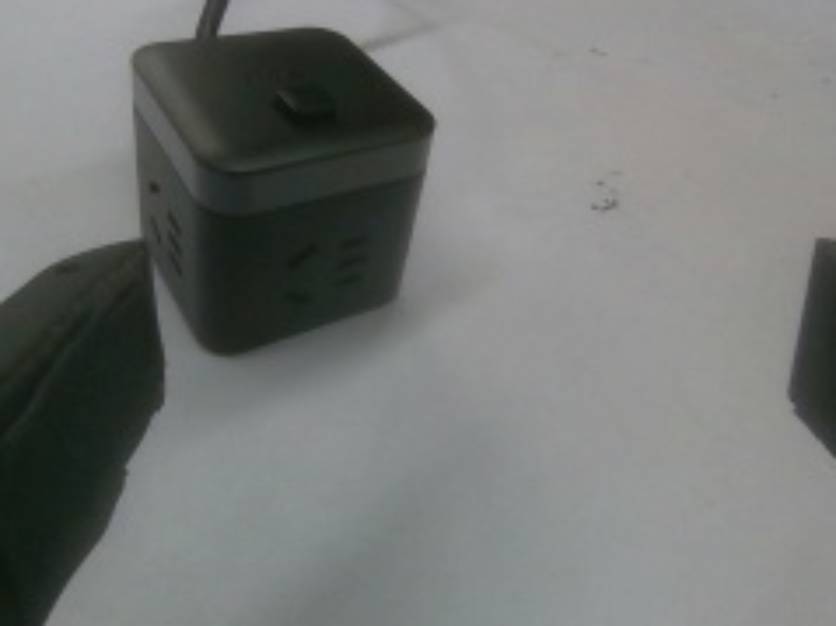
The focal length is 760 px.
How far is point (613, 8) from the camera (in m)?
0.42
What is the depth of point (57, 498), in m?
0.07
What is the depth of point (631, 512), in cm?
17.3
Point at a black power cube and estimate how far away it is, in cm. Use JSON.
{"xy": [281, 134], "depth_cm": 16.6}
